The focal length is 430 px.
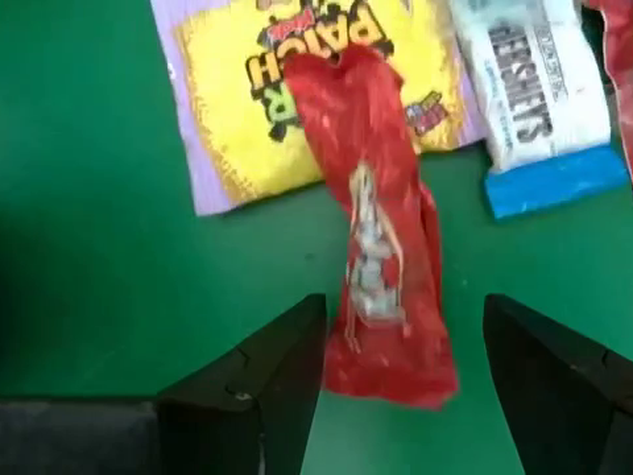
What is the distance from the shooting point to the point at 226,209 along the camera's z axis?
12.1 cm

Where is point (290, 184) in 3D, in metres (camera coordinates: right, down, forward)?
(-0.007, -0.015, 0.118)

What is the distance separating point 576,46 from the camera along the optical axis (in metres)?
0.102

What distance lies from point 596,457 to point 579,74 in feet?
0.293

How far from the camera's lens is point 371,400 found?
11.9 cm

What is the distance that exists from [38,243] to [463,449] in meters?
0.141

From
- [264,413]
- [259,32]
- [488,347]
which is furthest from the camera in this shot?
[259,32]

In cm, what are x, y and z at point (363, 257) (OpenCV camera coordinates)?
(1.1, 0.5, 10.1)

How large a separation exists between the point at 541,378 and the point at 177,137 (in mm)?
114

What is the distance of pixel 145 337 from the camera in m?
0.132

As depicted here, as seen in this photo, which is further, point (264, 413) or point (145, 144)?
point (145, 144)

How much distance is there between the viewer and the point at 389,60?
0.371 feet

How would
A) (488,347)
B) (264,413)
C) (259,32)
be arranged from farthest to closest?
1. (259,32)
2. (488,347)
3. (264,413)

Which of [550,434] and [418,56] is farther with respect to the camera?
[418,56]

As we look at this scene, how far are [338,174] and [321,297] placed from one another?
0.101 ft

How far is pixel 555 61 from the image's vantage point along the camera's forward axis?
0.338 ft

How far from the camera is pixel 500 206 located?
0.358ft

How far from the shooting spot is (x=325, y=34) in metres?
0.116

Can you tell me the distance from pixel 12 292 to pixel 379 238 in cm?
11.8

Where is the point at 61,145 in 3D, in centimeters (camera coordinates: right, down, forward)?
(-7.9, -2.8, 13.9)

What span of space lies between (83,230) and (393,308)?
99 mm

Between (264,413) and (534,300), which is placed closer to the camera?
(264,413)

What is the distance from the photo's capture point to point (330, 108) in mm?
108
